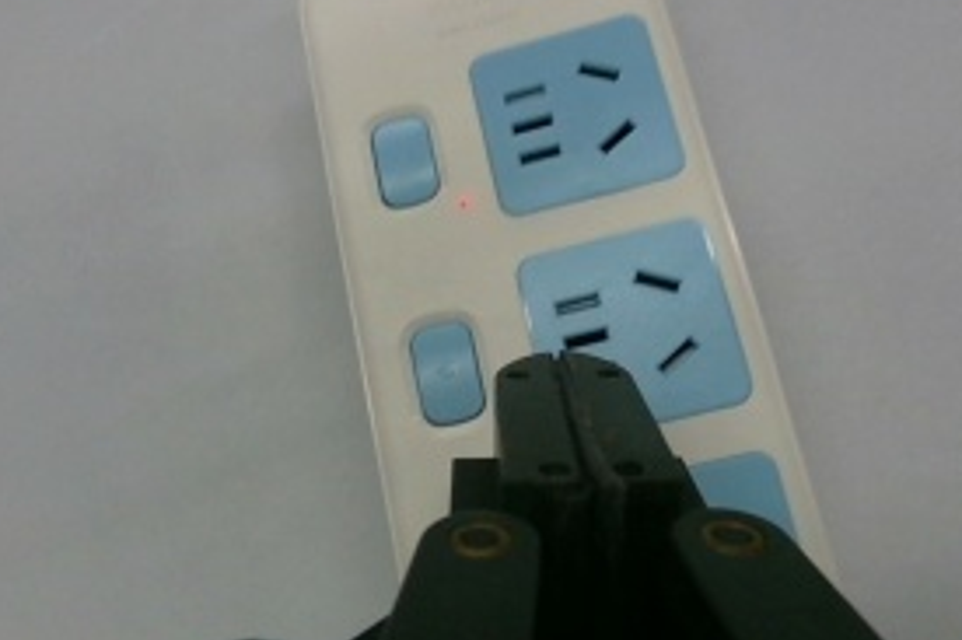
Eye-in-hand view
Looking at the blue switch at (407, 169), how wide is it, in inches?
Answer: 0.4 in wide.
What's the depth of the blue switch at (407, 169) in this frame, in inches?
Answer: About 5.6 in from the camera.
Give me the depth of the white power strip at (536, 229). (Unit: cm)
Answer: Somewhere near 13.7 cm.
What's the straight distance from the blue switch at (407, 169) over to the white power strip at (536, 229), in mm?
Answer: Looks like 28 mm.
